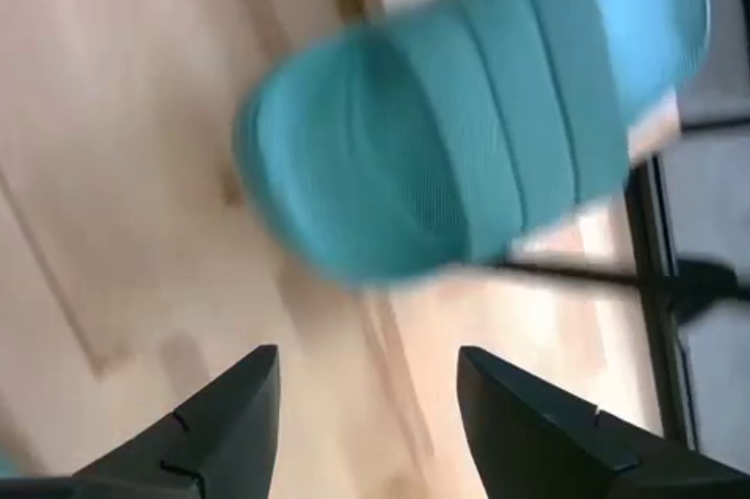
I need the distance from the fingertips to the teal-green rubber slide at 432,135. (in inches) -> From the fingertips, the distance to the teal-green rubber slide at 432,135 comes to 3.9 inches.
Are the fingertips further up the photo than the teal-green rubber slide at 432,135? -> No.
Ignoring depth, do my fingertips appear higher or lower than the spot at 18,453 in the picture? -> The fingertips are higher in the picture.
